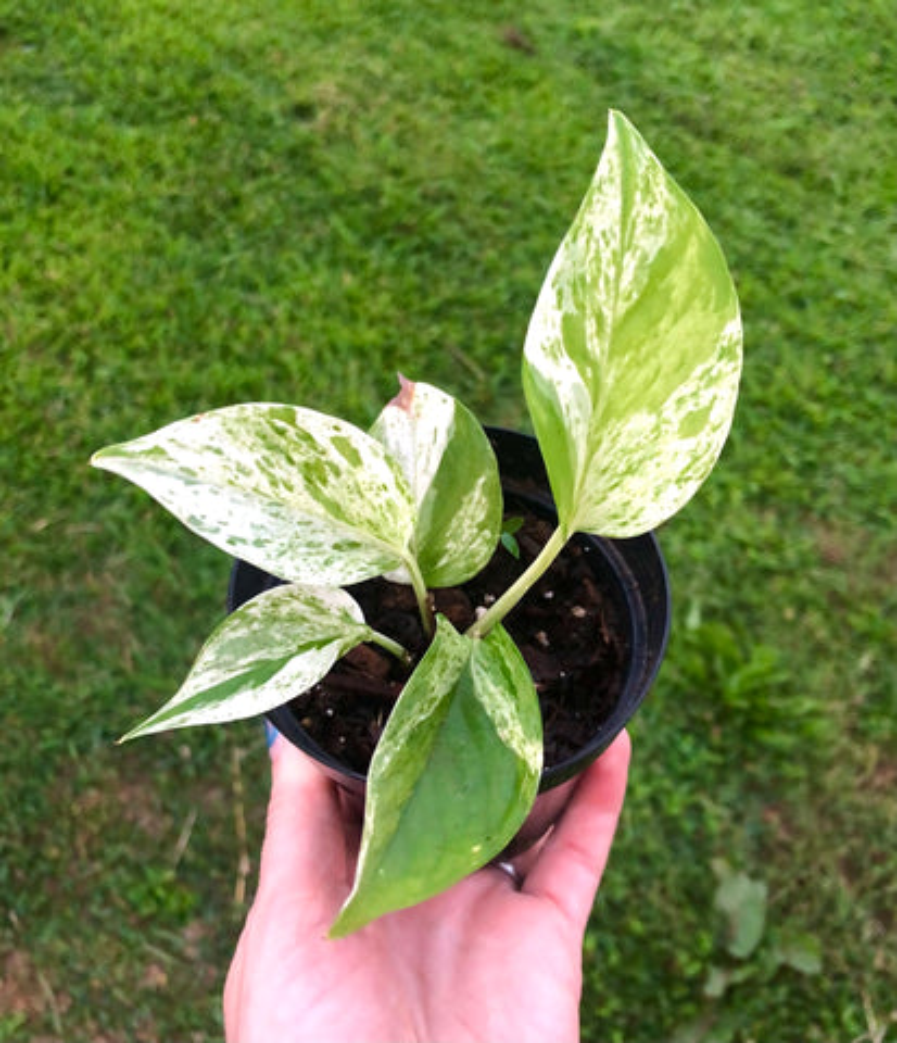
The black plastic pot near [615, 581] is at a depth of 38.2 centimeters.
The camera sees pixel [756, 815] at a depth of 53.2 centimeters.
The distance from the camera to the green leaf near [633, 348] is 29.9 centimeters.
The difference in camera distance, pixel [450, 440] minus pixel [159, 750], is -19.0 centimeters.
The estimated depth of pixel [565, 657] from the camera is 37.6 centimeters.
